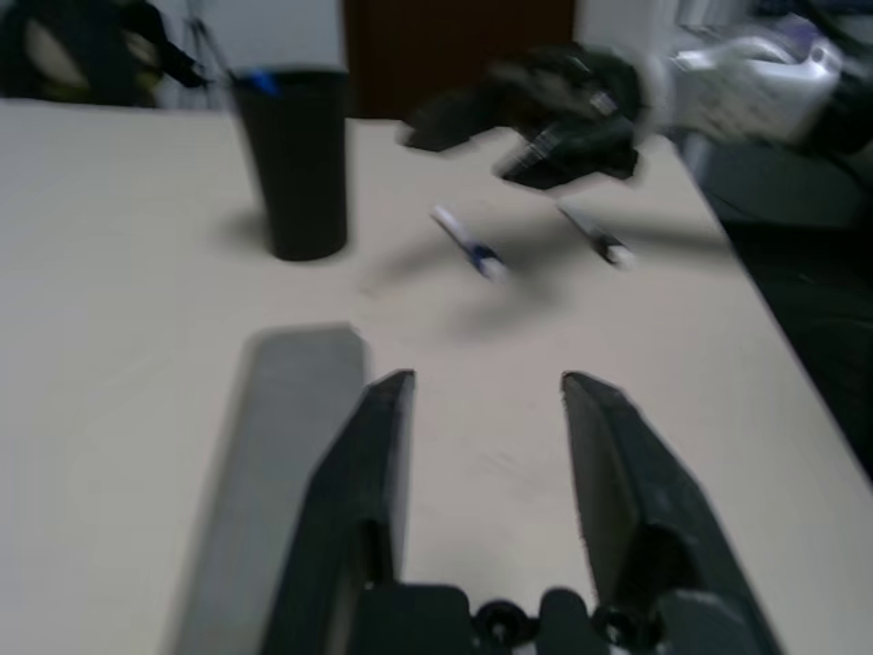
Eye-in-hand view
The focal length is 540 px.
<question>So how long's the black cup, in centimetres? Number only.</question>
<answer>12.9</answer>
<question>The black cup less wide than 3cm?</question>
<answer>No</answer>
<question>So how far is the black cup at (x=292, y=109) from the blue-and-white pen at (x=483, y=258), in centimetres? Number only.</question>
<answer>14.9</answer>
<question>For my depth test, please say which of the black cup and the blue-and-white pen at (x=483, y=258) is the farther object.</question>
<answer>blue-and-white pen</answer>
